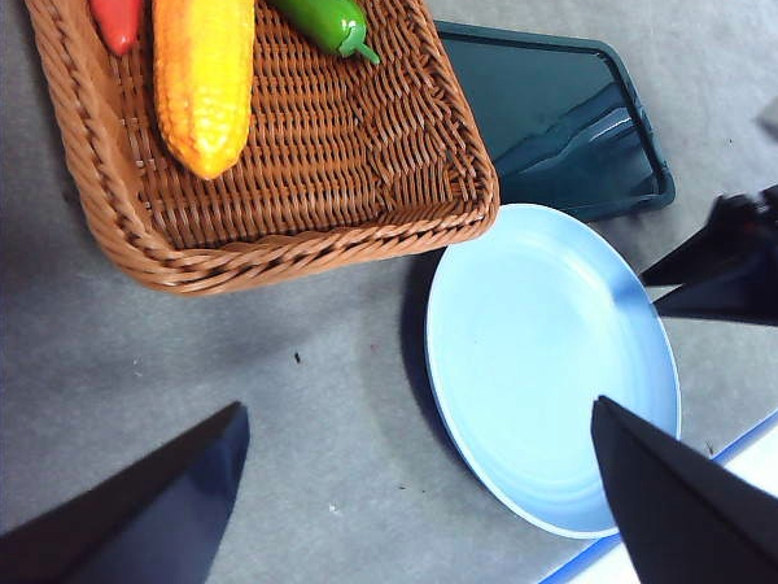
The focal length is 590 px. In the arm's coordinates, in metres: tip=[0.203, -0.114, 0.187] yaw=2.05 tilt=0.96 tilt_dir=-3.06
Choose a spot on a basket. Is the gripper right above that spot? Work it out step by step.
Basket: at (309, 213)
Going straight down, the gripper lands at: (234, 511)
Gap right in the picture ≈ 0.013 m
Gap up in the picture ≈ 0.146 m
Picture right, in the arm's axes = (cos(yaw), sin(yaw)) = (cos(2.05), sin(2.05)) = (-0.461, 0.887)
Picture up, in the arm's axes = (-sin(yaw), cos(yaw)) = (-0.887, -0.461)
Move = gap right · picture right + gap up · picture up = 0.013 · (-0.461, 0.887) + 0.146 · (-0.887, -0.461) = (-0.135, -0.056) m
New position = tip + move = (0.203, -0.114) + (-0.135, -0.056) = (0.068, -0.170) m
Distance to move = √((-0.135)² + (-0.056)²) = 0.146 m
Lined up (within 0.02 m)? 0.146 ≥ 0.02, so no
